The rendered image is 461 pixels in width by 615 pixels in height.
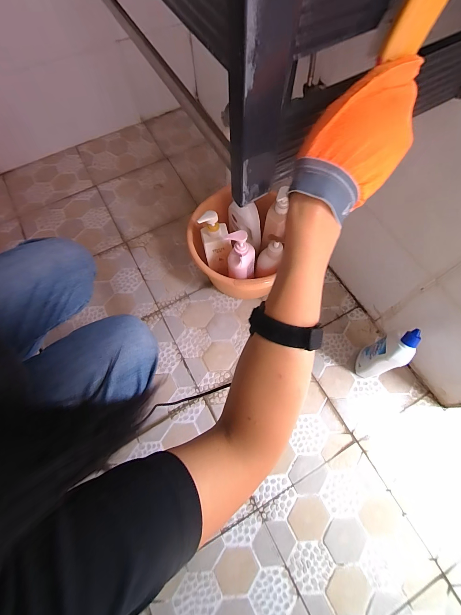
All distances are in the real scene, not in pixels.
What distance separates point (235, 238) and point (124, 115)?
97.7 cm

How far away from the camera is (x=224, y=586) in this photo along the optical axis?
2.057 feet

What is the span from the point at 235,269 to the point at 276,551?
26.95 inches

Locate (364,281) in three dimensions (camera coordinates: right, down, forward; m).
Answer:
(0.399, -0.079, 0.789)

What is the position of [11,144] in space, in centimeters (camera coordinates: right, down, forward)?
(-86.6, -64.8, 108.7)

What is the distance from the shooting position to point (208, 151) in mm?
1113

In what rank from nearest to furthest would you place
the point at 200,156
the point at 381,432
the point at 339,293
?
the point at 381,432, the point at 339,293, the point at 200,156

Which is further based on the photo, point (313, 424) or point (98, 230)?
point (98, 230)

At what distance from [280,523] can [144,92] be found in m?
1.568

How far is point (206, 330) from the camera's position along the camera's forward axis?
850 mm

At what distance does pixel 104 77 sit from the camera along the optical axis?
3.409 feet

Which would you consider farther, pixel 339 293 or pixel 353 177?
pixel 339 293

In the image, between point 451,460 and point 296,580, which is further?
point 451,460

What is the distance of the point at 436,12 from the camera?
189 mm

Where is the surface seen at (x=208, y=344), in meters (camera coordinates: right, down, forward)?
(-0.067, 0.113, 0.832)

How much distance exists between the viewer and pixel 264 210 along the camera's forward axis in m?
0.752

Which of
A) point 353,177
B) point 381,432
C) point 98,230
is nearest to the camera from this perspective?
point 353,177

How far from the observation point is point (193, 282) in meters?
0.912

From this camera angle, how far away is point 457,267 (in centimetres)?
50.9

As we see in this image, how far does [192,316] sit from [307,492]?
0.572 metres

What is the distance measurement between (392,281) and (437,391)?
1.050 feet

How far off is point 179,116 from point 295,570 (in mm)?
1603

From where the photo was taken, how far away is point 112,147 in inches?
45.43
